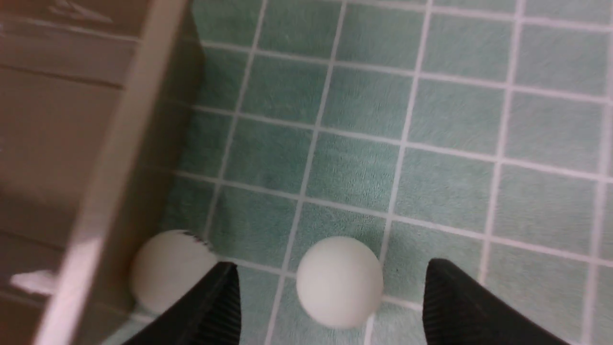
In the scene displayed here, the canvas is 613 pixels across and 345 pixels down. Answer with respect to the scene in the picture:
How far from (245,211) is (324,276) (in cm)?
6.8

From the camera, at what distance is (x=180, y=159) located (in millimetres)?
242

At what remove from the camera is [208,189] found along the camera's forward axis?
23.7 centimetres

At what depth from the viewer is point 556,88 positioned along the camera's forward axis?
0.22 m

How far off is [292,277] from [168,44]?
0.405 feet

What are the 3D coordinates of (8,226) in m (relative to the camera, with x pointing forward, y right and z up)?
(0.249, -0.176, -0.026)

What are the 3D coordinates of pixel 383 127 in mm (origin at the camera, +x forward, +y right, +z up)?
(231, 36, 28)

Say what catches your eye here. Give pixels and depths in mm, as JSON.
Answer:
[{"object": "plain white ball", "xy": [340, 280], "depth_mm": 180}]

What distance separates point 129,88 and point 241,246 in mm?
102

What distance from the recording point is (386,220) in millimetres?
219

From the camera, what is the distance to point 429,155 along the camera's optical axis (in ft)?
0.73

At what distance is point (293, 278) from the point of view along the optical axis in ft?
0.72

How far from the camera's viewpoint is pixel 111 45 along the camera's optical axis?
0.26 m

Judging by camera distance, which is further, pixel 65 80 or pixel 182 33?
pixel 65 80

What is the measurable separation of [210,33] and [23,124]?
0.13 m

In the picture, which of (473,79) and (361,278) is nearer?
(361,278)

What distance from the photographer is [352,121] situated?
0.23 m

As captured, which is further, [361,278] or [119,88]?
[119,88]
